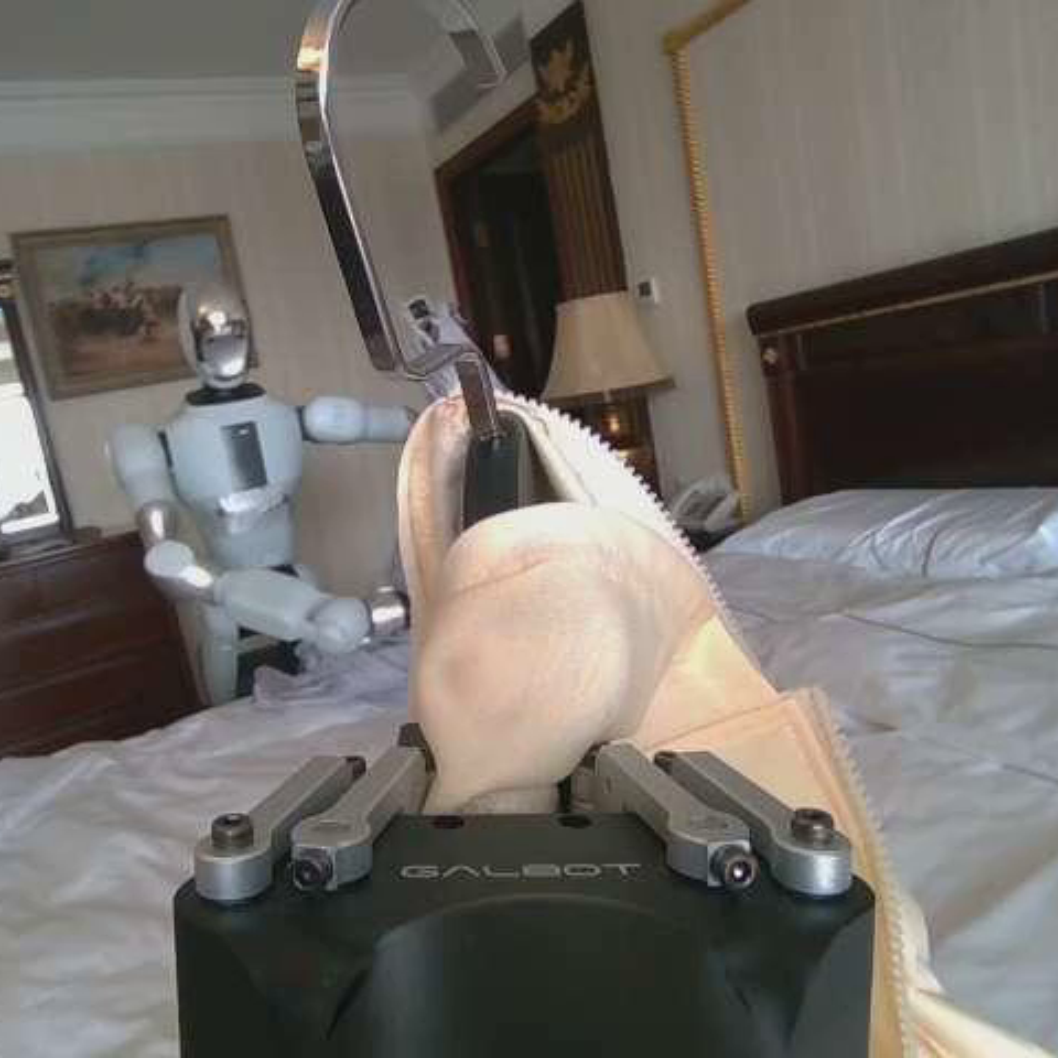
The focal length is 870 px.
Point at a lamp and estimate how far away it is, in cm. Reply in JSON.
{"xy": [607, 369], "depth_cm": 263.6}
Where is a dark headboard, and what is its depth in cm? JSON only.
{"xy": [964, 369], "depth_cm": 193.6}
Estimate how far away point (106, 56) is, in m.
3.048
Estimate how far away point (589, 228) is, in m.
2.995
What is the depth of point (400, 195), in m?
3.818
